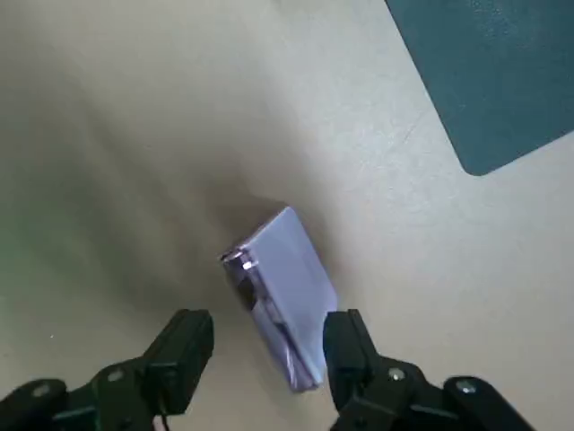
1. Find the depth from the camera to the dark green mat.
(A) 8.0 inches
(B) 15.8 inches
(A) 8.0 inches
